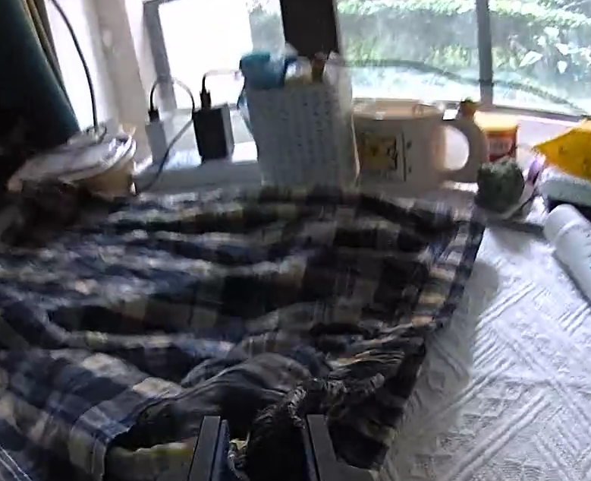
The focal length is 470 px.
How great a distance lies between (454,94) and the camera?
1.83 metres

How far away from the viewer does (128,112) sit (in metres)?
2.11

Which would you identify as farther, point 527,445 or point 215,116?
point 215,116

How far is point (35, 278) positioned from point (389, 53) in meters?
1.80

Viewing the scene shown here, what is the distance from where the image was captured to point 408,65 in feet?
6.03

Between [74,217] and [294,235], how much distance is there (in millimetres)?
273

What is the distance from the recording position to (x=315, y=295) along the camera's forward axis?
27.4cm

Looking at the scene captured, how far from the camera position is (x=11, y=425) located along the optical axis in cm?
18.0

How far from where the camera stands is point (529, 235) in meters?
0.34

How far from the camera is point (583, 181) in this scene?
13.16 inches

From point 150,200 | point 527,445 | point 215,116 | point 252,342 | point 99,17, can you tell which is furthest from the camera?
point 99,17

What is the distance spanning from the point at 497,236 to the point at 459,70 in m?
1.67

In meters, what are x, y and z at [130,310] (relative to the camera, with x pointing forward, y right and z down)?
(0.287, -0.107, 0.043)

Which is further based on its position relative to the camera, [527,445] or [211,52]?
[211,52]

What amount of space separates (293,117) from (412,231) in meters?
0.18

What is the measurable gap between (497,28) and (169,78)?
150.6 centimetres

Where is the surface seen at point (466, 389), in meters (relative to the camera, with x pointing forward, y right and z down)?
(0.214, 0.086, 0.071)

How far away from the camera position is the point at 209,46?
6.662 feet

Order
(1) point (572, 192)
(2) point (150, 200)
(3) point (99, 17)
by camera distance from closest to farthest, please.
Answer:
(1) point (572, 192), (2) point (150, 200), (3) point (99, 17)

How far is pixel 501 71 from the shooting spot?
1.73 metres

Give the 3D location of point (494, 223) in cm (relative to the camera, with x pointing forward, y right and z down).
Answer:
(36.6, 16.5, -1.9)

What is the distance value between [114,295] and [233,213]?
0.12 meters

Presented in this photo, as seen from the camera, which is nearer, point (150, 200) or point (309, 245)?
point (309, 245)
